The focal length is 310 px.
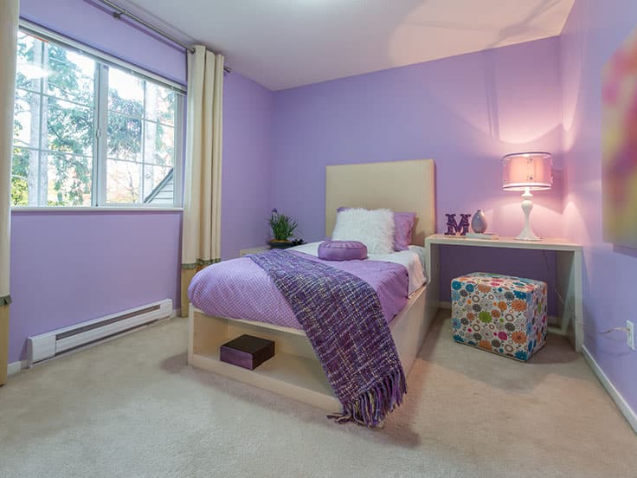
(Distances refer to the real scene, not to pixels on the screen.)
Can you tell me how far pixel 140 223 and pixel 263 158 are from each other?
65.9 inches

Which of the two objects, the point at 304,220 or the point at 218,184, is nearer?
the point at 218,184

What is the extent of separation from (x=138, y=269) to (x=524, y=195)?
10.3ft

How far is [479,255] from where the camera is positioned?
9.32 ft

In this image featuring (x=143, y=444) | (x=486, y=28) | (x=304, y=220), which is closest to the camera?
(x=143, y=444)

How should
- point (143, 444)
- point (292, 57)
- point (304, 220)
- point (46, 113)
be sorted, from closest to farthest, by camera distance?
1. point (143, 444)
2. point (46, 113)
3. point (292, 57)
4. point (304, 220)

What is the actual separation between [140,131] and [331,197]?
185 cm

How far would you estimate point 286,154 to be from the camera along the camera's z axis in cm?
383

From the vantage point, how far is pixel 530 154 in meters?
2.28

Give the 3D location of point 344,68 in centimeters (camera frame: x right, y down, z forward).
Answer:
(27, -178, 324)

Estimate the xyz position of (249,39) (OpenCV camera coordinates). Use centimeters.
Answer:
(-60, -174, 275)

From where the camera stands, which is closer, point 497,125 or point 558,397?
point 558,397

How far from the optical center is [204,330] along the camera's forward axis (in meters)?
1.94

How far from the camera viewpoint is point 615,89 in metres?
1.39

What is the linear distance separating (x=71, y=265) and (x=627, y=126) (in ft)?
10.3

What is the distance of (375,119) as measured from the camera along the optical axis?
3.29m

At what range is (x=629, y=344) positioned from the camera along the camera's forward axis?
131 cm

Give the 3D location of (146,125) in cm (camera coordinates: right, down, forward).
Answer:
(-145, -97, 272)

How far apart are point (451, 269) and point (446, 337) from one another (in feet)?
2.87

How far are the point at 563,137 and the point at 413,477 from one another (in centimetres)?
278

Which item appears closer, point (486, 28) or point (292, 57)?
point (486, 28)

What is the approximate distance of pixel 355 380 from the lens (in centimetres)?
133

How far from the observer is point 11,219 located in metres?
1.87
